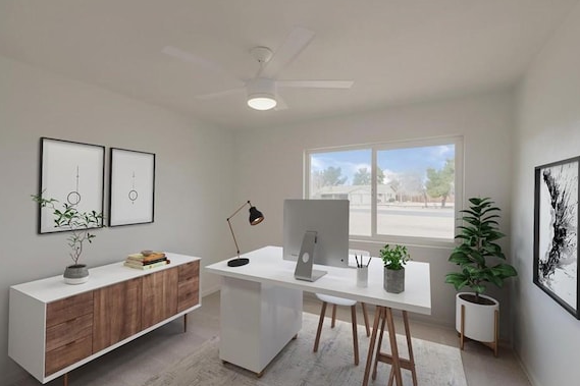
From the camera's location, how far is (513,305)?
105 inches

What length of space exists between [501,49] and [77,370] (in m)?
4.16

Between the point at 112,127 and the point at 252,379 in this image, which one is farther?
the point at 112,127

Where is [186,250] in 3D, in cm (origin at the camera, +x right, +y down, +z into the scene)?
(-142, 78, 359)

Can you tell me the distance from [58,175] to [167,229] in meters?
1.30

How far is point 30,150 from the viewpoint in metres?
2.15

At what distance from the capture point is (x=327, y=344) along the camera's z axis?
2600 mm

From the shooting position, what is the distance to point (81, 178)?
247cm

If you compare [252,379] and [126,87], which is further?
[126,87]

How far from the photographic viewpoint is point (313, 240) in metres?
1.92

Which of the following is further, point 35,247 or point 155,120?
point 155,120

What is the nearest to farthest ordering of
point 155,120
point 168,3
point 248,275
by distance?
point 168,3
point 248,275
point 155,120

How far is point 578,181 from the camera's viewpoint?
1.54 m

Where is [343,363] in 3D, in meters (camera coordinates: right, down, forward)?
(0.46, 1.49, 2.33)

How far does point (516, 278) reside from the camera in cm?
258

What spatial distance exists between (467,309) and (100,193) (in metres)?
3.73

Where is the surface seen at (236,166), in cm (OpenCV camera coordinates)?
(-90, -44, 445)

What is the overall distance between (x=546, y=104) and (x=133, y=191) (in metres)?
3.79

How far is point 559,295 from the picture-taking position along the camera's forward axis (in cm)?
171

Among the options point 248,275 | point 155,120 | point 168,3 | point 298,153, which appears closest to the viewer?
point 168,3

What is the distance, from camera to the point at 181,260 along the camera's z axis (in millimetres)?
2869

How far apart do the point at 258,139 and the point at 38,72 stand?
8.54 ft

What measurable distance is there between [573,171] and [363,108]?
6.87 feet
